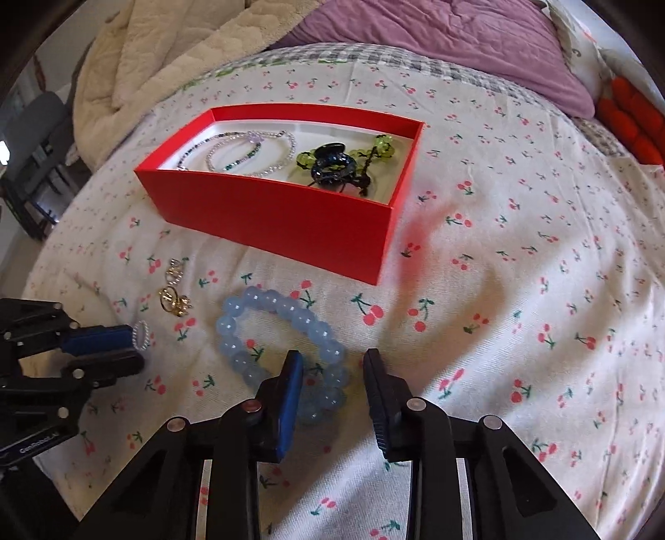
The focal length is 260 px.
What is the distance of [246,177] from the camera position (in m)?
0.102

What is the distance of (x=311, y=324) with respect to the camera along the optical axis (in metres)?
0.127

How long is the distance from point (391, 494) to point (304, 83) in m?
0.413

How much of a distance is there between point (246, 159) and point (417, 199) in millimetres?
120

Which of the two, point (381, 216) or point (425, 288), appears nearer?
point (381, 216)

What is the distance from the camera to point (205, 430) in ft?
0.220

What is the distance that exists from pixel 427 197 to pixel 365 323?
0.351 ft

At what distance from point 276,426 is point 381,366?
49 mm

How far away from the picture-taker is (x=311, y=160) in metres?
0.130

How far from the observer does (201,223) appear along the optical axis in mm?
153

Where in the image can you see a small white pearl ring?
[140,335]

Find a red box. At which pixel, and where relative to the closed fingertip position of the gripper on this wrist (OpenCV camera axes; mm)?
[274, 216], offset (-29, -73, -11)

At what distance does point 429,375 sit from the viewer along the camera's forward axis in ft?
0.338

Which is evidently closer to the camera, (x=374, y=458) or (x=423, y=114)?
(x=374, y=458)

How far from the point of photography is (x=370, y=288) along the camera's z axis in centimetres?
13.5

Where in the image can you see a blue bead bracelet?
[287, 345]

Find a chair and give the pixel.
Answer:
(38,137)

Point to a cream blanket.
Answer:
[158, 62]

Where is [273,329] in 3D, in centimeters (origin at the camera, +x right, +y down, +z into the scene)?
(-3.1, 1.9, 12.9)

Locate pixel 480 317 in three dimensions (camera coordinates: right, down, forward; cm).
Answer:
(7.2, 1.2, 11.0)

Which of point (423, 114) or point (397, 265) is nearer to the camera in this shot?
point (397, 265)

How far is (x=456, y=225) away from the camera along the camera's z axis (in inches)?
5.84
